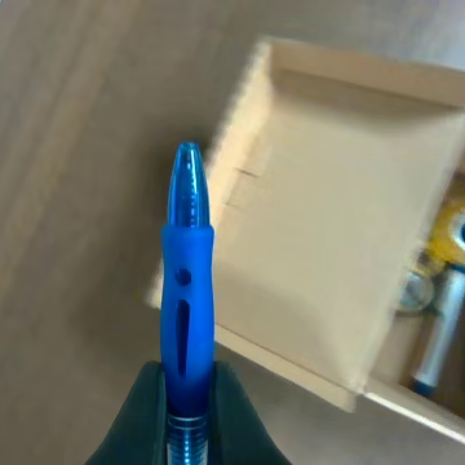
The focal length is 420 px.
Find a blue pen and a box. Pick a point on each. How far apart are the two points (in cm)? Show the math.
Blue pen: at (186, 318), depth ≈ 8.3 cm
Box: at (353, 140), depth ≈ 28.4 cm
Offset in the image plane ≈ 13.7 cm
Depth offset = 28.4 − 8.3 = 20.1 cm
Distance = √(offset in the image plane² + depth offset²) = √(13.7² + 20.1²) = 24.3 cm
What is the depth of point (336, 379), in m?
0.264
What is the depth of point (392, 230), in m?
0.267
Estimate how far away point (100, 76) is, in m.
0.411
